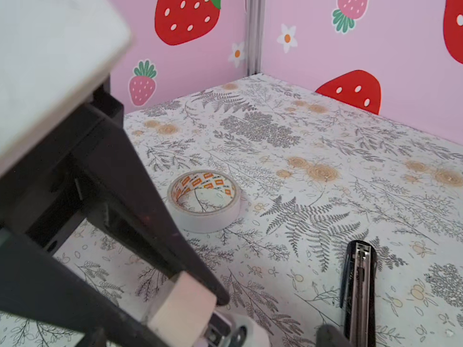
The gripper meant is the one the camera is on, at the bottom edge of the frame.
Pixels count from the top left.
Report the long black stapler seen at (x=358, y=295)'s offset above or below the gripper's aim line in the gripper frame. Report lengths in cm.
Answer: You'd move 12.9 centimeters down.
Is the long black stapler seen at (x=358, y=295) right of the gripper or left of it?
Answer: That's right.
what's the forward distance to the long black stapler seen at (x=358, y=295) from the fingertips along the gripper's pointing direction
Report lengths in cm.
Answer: Estimated 13.2 centimeters.
